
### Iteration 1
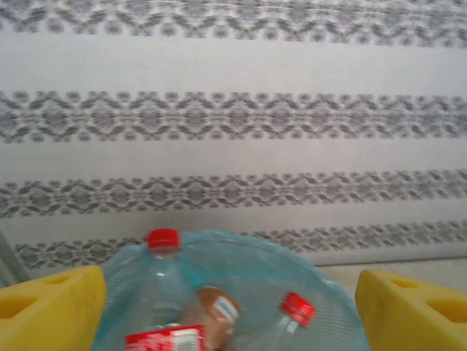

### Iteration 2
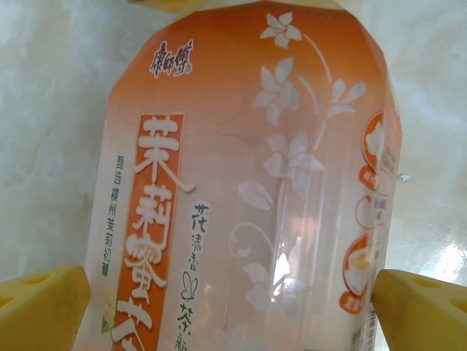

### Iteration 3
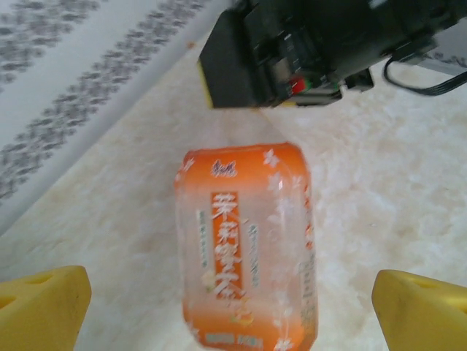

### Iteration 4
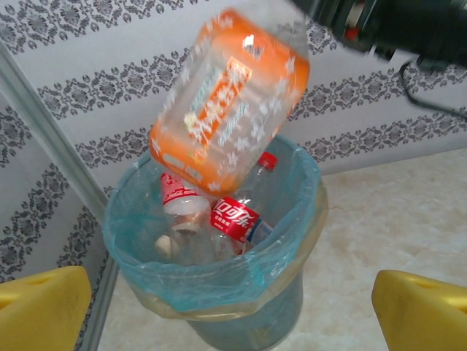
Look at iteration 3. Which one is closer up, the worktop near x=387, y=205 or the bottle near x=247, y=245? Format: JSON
{"answer": "bottle"}

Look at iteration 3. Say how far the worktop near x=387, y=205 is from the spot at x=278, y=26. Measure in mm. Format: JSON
{"answer_mm": 322}

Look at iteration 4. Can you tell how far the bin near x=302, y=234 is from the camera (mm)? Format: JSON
{"answer_mm": 306}

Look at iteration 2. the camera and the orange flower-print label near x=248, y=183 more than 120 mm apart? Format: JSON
{"answer": false}

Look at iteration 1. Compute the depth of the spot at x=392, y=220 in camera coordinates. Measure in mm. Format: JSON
{"answer_mm": 573}

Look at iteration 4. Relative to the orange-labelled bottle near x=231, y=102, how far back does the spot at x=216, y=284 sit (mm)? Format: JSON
{"answer_mm": 42}

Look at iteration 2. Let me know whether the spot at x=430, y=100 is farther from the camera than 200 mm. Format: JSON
{"answer": false}

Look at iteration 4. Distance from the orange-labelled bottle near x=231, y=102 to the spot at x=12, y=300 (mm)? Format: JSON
{"answer_mm": 190}

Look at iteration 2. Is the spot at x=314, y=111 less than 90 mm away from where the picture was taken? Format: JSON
{"answer": true}

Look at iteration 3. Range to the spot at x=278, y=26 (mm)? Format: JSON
{"answer_mm": 139}

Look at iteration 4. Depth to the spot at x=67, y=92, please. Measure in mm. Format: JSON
{"answer_mm": 567}

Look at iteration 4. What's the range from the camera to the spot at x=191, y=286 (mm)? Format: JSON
{"answer_mm": 273}

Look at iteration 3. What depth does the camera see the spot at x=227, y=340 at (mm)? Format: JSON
{"answer_mm": 188}

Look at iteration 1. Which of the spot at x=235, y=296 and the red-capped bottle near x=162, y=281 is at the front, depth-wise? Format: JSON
{"answer": "red-capped bottle near x=162, y=281"}

